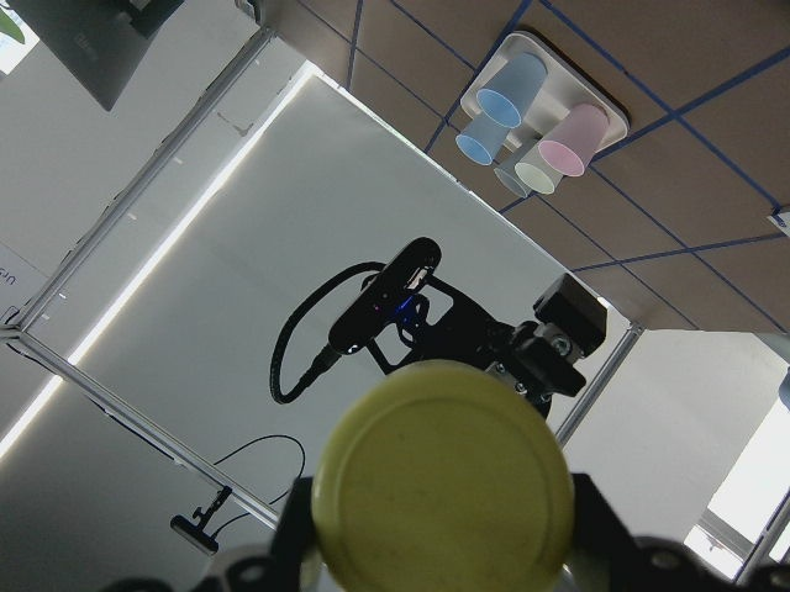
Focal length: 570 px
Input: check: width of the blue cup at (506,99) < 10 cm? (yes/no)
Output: yes
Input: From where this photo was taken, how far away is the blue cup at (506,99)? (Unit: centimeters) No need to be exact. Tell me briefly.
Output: 80 cm or so.
